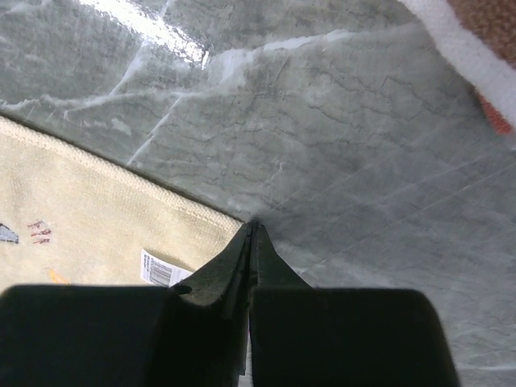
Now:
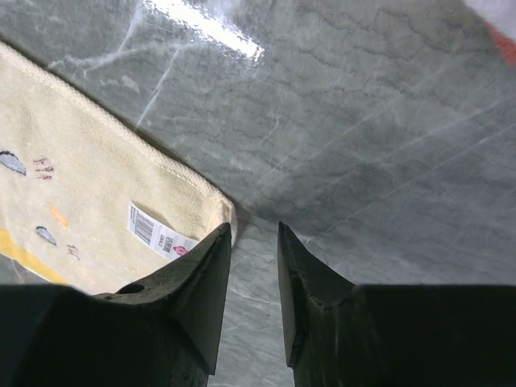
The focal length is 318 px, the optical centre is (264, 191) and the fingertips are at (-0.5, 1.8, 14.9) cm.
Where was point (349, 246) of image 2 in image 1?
[341, 275]
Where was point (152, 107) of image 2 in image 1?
[145, 150]
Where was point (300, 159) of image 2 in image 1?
[300, 200]
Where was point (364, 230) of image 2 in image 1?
[356, 261]
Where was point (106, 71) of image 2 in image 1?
[93, 113]
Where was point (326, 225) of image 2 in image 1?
[321, 258]
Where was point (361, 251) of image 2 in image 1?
[352, 279]
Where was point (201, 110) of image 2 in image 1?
[201, 155]
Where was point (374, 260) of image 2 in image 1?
[363, 286]
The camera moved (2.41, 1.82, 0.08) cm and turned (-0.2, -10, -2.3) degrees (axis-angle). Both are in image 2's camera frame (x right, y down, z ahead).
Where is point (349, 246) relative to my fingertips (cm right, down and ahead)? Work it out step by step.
Match in image 1: (341, 275)
Lens distortion: small
With the camera's turn undone = (341, 275) rotated by (0.2, 10, 2.3) degrees = (399, 283)
Parallax in x = 399 - 349 = 50 px
Pixels from centre = 399 - 264 = 135 px
Depth = (focal length * move right - pixels from centre * move ahead) / parallax = (318 * 2.41 - 135 * 0.08) / 50 = (766.38 - 10.8) / 50 = 755.58 / 50 = 15.1 cm
Right of the camera = (x - centre x) * depth / focal length = (349 - 264) * 15.1 / 318 = 4.0 cm
Down from the camera = (y - centre y) * depth / focal length = (246 - 191) * 15.1 / 318 = 2.6 cm
Offset = (right, down, depth) - fingertips = (4.0, 2.6, 15.1) - (-0.5, 1.8, 14.9) = (4.5, 0.8, 0.2) cm
Is that point where the fingertips would close? maybe
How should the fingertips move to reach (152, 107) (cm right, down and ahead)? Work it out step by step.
Match in image 1: (145, 150)
Lens distortion: small
With the camera's turn undone = (145, 150) rotated by (0.2, 10, 2.3) degrees = (207, 147)
Parallax in x = 207 - 152 = 55 px
Pixels from centre = 207 - 264 = -57 px
Depth = (focal length * move right - pixels from centre * move ahead) / parallax = (318 * 2.41 - (-57) * 0.08) / 55 = (766.38 - (-4.56)) / 55 = 770.94 / 55 = 14.0 cm
Right of the camera = (x - centre x) * depth / focal length = (152 - 264) * 14.0 / 318 = -4.9 cm
Down from the camera = (y - centre y) * depth / focal length = (107 - 191) * 14.0 / 318 = -3.7 cm
Offset = (right, down, depth) - fingertips = (-4.9, -3.7, 14.0) - (-0.5, 1.8, 14.9) = (-4.4, -5.5, -0.9) cm
Is that point where the fingertips would close? no
